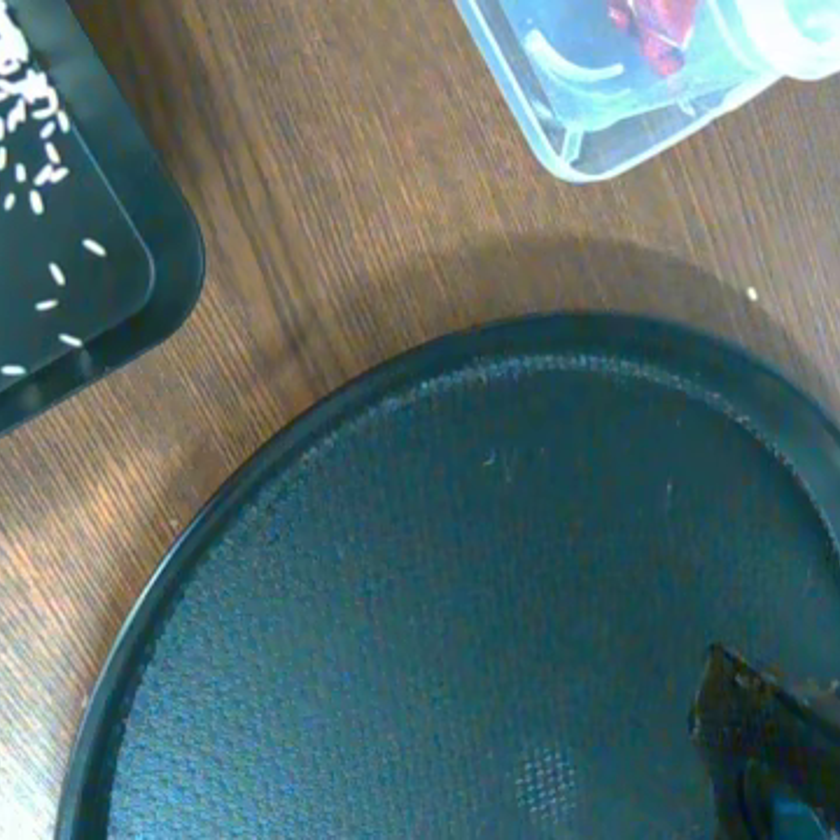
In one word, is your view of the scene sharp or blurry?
Blurry

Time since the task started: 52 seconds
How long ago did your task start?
52 seconds ago

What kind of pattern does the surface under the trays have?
Wood grain

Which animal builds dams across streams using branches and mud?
The beaver

Operator check: the black box at (x=89, y=267) left or right of TCP?
Left.

How far to go forward till I'm level with the black box at (x=89, y=267)?
153mm.

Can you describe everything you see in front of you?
I see a large round dark tray on a brown surface, with part of a dark rectangular tray holding small white grains at the left. At the top is part of a clear plastic container with something red in it. A dark object, possibly part of a gripper, shows at the lower right.

which way in the cam pic up or down so the jaws face the black box at (x=89, y=267)
Up.

